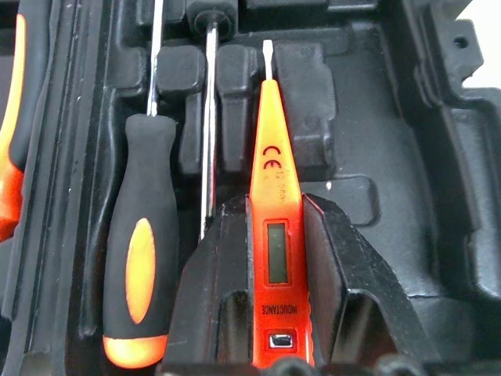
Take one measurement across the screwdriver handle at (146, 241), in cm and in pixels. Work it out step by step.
Actual span ≈ 2.1 cm
Endpoints: (108, 239), (178, 244)
Span in the image = √((178 − 108)² + (244 − 239)²) = 70 px
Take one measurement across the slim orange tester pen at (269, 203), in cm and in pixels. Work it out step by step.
Actual span ≈ 1.5 cm
Endpoints: (250, 204), (301, 203)
Span in the image = √((301 − 250)² + (204 − 203)²) = 51 px
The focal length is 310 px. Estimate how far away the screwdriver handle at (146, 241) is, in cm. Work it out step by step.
Depth = focal length × actual span / span in the image = 310 × 2.1 / 70 = 9.3 cm
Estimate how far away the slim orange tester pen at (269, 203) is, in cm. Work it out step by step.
Depth = focal length × actual span / span in the image = 310 × 1.5 / 51 = 9.1 cm
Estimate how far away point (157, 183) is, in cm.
10.2
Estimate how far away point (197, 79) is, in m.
0.113
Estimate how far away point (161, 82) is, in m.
0.113
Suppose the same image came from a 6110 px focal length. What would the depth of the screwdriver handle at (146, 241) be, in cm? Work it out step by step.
Depth = focal length × actual span / span in the image = 6110 × 2.1 / 70 = 183.3 cm
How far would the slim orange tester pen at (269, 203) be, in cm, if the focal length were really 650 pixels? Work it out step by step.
Depth = focal length × actual span / span in the image = 650 × 1.5 / 51 = 19.1 cm
